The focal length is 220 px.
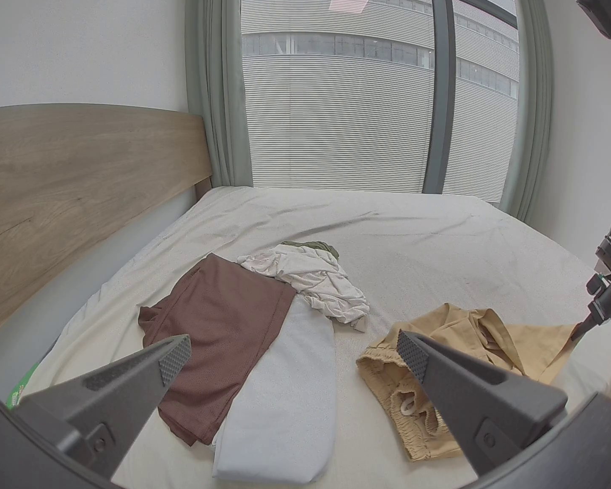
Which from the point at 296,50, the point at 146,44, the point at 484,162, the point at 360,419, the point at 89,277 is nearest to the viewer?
the point at 360,419

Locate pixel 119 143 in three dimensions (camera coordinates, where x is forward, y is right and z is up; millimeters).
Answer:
(511, -592, 316)

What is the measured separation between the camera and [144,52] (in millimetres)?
567

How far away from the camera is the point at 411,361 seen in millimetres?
86

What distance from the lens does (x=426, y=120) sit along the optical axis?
1.341m

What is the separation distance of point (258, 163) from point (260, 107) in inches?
14.80

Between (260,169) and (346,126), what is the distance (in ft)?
2.144

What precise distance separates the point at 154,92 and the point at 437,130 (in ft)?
5.760

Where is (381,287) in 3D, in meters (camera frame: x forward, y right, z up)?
(0.550, 0.197, -0.111)

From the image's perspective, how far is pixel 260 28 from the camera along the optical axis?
1.000 meters

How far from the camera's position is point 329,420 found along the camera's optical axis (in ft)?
0.861

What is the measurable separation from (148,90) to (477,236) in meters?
1.561

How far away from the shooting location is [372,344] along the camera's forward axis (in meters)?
0.375

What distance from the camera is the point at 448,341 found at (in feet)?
1.025

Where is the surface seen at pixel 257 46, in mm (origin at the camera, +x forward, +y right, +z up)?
(1059, -292, 1266)

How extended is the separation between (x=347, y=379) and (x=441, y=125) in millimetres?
1673

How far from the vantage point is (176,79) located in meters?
0.878

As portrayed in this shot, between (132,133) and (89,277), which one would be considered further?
(132,133)

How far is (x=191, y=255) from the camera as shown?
1.988 feet

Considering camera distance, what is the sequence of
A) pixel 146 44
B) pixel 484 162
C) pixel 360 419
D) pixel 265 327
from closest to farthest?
pixel 360 419
pixel 265 327
pixel 146 44
pixel 484 162

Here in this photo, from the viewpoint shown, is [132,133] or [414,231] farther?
[414,231]

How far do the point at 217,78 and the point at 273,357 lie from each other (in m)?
1.381

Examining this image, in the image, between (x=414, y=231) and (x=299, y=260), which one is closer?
(x=299, y=260)
